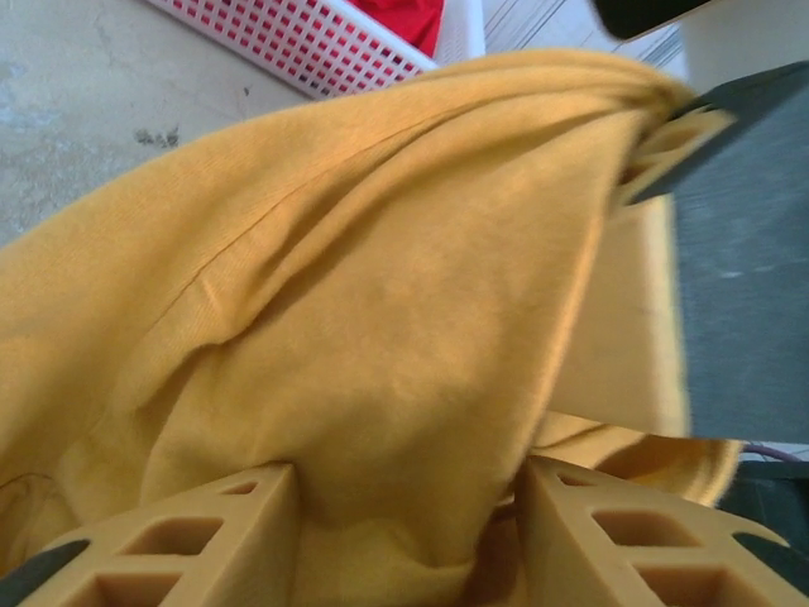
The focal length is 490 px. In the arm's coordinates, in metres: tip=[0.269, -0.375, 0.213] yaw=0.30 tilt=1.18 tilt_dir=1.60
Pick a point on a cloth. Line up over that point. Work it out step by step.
Cloth: pixel (335, 287)
Spot straight below the gripper: (403, 480)
Gap right in the picture: about -0.025 m
Gap up in the picture: about 0.023 m
Picture right, in the arm's axes = (cos(yaw), sin(yaw)) = (cos(0.30), sin(0.30)) = (0.955, 0.296)
Picture up, in the arm's axes = (-sin(yaw), cos(yaw)) = (-0.296, 0.955)
Move = gap right * picture right + gap up * picture up = -0.025 * (0.955, 0.296) + 0.023 * (-0.296, 0.955) = (-0.031, 0.015) m
Goal = tip + move = (0.269, -0.375) + (-0.031, 0.015) = (0.238, -0.360) m
Length of the move = sqrt((-0.031)^2 + 0.015^2) = 0.034 m
Lined up before moving (within 0.02 m)? 0.034 >= 0.02, so no
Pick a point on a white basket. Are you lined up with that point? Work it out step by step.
White basket: pixel (324, 47)
Spot straight below the gripper: (403, 480)
Gap right in the picture: about -0.002 m
Gap up in the picture: about 0.355 m
Picture right, in the arm's axes = (cos(yaw), sin(yaw)) = (cos(0.30), sin(0.30)) = (0.955, 0.296)
Picture up, in the arm's axes = (-sin(yaw), cos(yaw)) = (-0.296, 0.955)
Move = gap right * picture right + gap up * picture up = -0.002 * (0.955, 0.296) + 0.355 * (-0.296, 0.955) = (-0.107, 0.338) m
Goal = tip + move = (0.269, -0.375) + (-0.107, 0.338) = (0.162, -0.037) m
Length of the move = sqrt((-0.107)^2 + 0.338^2) = 0.355 m
Lined up (within 0.02 m)? 0.355 >= 0.02, so no
